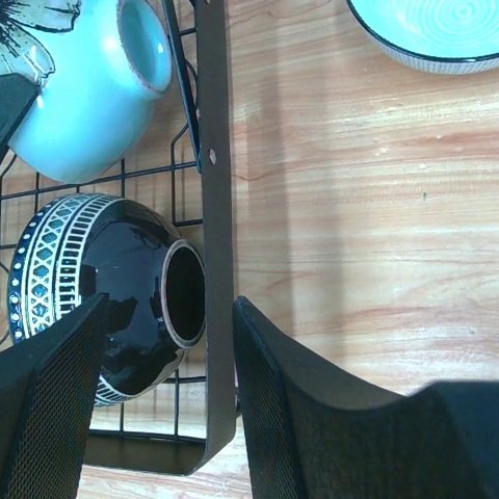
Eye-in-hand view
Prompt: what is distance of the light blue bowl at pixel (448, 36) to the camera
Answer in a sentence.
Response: The picture puts the light blue bowl at pixel (448, 36) at a depth of 237 mm.

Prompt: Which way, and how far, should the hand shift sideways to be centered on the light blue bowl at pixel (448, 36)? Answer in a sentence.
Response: The arm's lateral step to align the jaws with the light blue bowl at pixel (448, 36) is 145 mm right.

